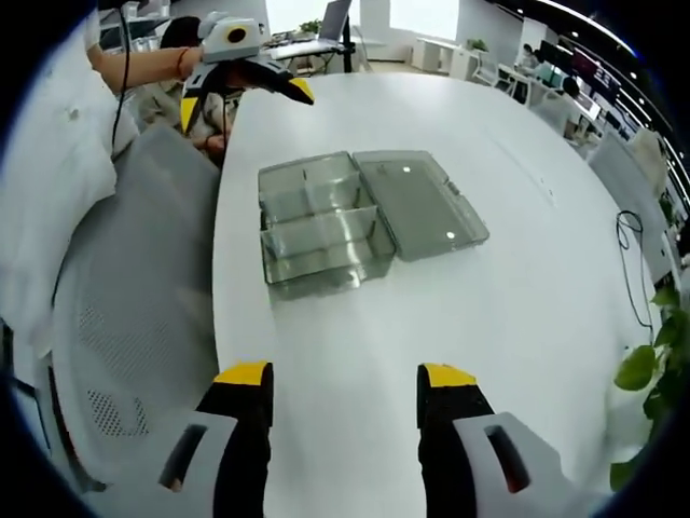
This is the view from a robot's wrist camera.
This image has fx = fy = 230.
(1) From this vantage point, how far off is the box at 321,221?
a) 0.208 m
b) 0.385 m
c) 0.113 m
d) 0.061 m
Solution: a
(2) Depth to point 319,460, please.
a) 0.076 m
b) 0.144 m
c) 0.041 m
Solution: b
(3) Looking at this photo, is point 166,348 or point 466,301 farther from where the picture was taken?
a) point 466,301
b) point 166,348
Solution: a
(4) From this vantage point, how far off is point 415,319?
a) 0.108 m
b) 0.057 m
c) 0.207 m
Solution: c
